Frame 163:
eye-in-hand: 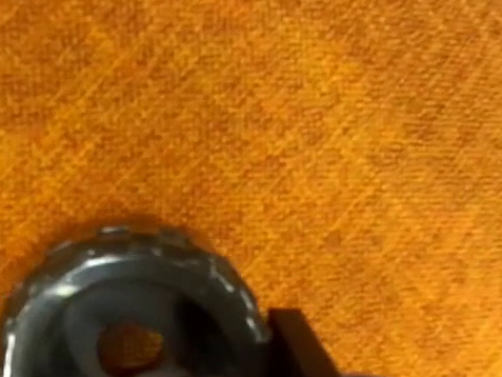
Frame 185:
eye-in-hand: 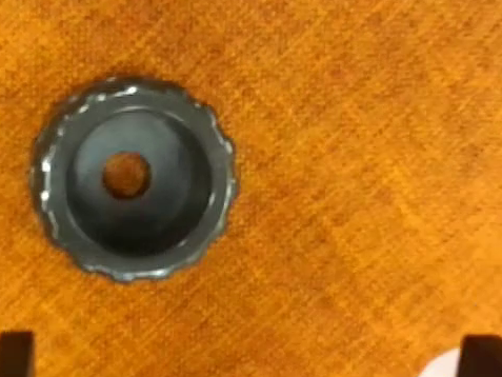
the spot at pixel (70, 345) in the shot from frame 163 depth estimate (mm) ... 160
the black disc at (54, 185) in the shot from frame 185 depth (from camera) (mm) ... 226
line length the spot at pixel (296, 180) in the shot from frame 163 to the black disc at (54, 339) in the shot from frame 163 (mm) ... 83
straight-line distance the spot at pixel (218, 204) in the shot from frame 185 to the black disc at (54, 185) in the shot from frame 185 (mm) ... 51
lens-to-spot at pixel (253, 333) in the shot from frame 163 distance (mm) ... 163
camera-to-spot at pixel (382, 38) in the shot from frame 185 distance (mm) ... 264
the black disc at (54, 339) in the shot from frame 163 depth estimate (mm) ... 159
